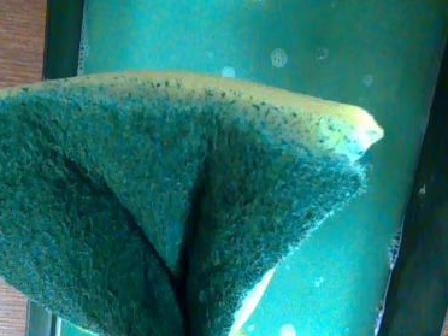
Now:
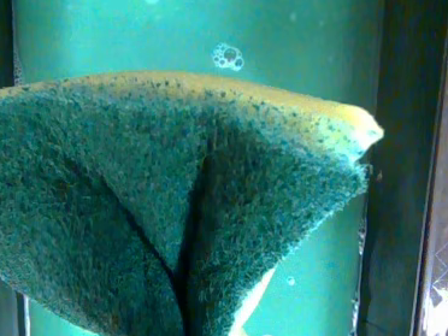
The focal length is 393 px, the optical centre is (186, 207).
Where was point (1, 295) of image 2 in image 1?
hidden
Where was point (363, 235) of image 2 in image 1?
[396, 246]
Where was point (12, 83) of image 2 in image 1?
[75, 54]
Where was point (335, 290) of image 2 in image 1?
[362, 297]
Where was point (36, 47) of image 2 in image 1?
[104, 20]
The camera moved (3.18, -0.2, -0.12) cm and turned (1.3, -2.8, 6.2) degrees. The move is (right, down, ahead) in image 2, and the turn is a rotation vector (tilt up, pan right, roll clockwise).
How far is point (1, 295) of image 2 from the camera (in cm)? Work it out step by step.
In image 1: hidden, so can't triangulate
Depth by eye ≈ 17.2 cm
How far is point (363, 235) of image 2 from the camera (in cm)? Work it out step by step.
In image 1: (396, 246)
Lens distortion: small
Without the rotation = (396, 246) rotated by (-1.3, 2.8, -6.2) degrees = (425, 232)
Parallax in x = 425 - 363 = 62 px
Pixels from centre = 425 - 186 = 239 px
Depth = (focal length × move right - pixels from centre × move ahead) / parallax = (393 × 3.18 - 239 × (-0.12)) / 62 = (1249.74 - (-28.68)) / 62 = 1278.42 / 62 = 20.6 cm
